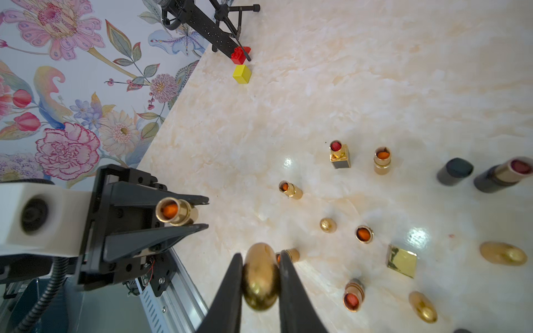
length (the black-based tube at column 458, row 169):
1.4 inches
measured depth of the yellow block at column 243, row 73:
17.2 inches
